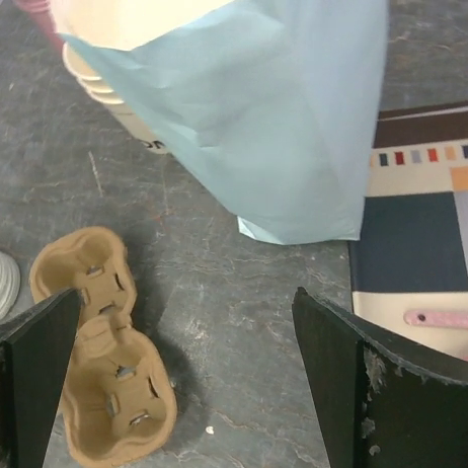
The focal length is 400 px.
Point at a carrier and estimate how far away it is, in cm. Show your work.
Location: (106, 355)
Edges: (75, 231), (131, 461)
Size in pixels = √((131 − 75)² + (461 − 231)²) = 237 px
True size ≈ 21.2 cm
Distance from the camera = focal length × true size / size in pixels = 400 × 21.2 / 237 = 35.8 cm
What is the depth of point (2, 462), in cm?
9.0
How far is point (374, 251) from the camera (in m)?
0.35
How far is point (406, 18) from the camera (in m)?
0.42
